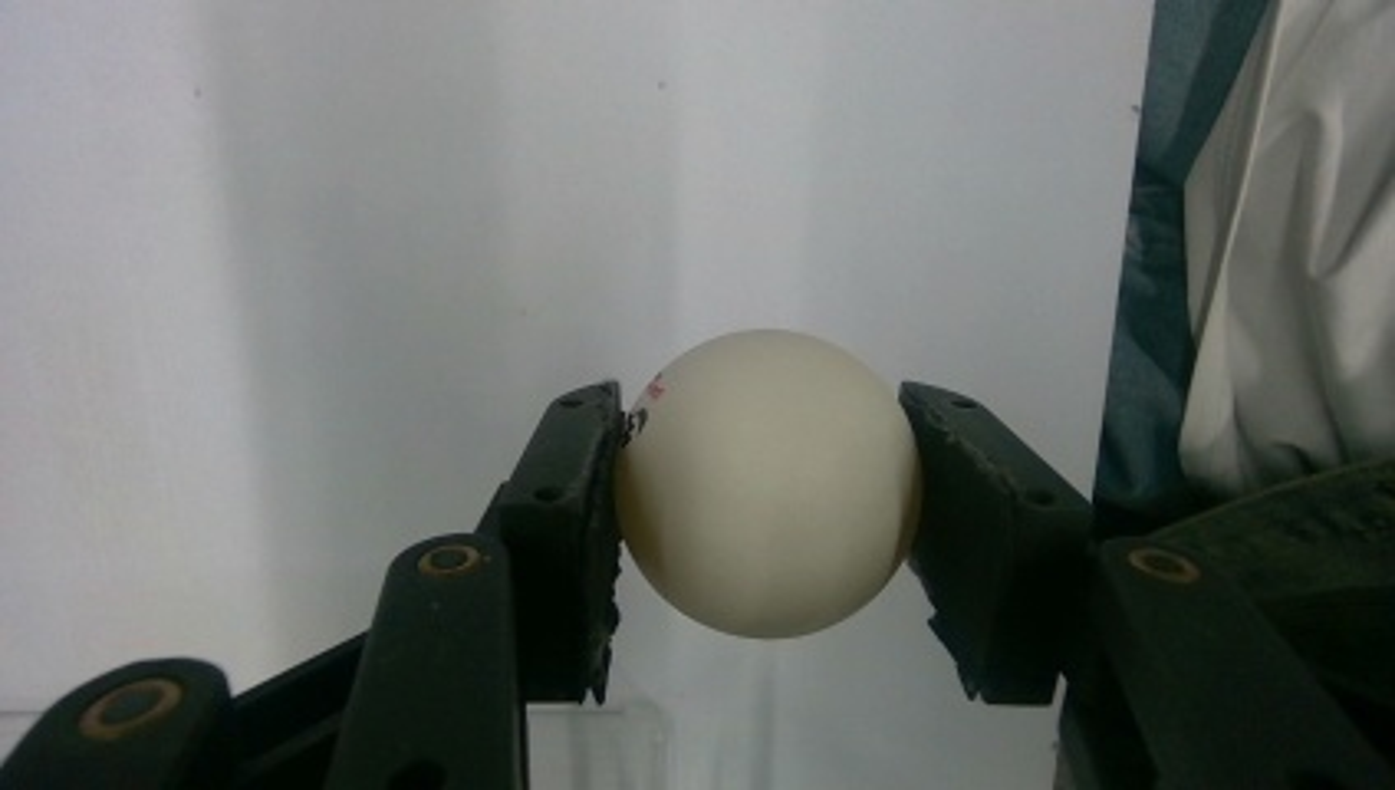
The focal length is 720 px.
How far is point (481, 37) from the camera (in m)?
0.194
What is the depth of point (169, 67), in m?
0.197
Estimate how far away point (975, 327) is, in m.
0.211
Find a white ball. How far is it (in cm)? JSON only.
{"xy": [768, 469], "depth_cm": 7.5}
